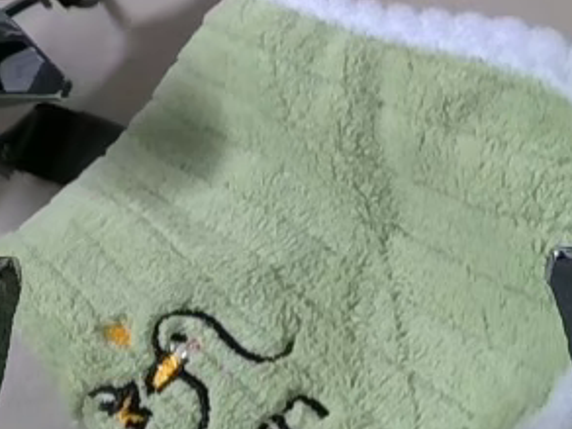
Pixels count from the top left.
How far is pixel (32, 98) from where the picture was taken?
a: 191 mm
b: 124 mm
-> a
Depth to pixel (69, 375), please.
a: 130 mm
b: 183 mm
-> b
does pixel (441, 126) sit further than 100 mm away from the lens
a: Yes
b: No
-> a
